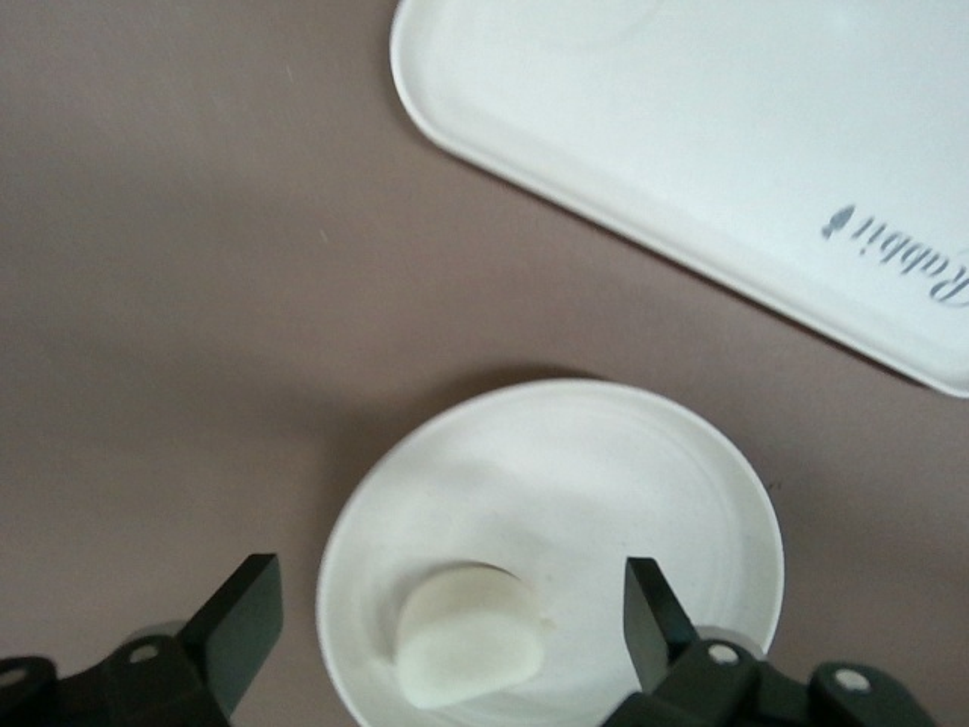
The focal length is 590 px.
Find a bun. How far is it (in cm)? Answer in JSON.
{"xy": [471, 655], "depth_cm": 24.2}
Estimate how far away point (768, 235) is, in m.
0.237
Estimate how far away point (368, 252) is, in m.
0.229
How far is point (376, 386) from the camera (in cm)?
24.1
